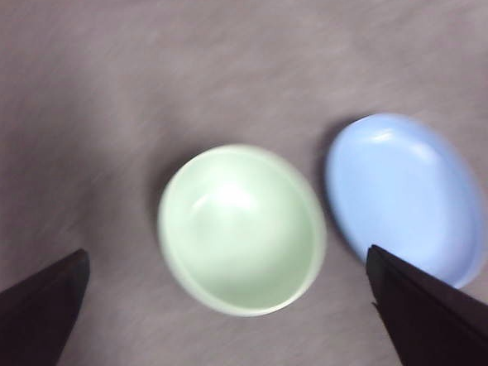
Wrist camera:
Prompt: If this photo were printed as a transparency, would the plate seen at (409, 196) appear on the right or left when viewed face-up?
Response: Right

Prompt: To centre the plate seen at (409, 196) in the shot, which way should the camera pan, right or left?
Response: Right

